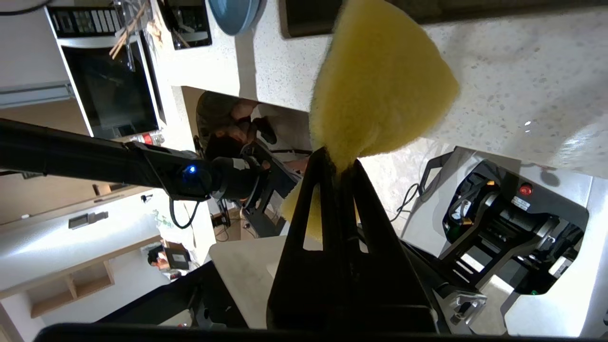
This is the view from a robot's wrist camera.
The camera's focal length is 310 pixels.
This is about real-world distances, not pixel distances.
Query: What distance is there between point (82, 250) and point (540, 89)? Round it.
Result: roughly 383cm
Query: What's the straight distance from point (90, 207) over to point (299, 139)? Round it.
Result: Somewhere around 232cm.
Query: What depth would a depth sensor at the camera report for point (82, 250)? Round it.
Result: Somewhere near 307cm.
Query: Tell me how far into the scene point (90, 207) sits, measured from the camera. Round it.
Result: Approximately 303cm.
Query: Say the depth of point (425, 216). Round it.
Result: About 108cm from the camera.
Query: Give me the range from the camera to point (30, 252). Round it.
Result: The camera is 284cm from point (30, 252).
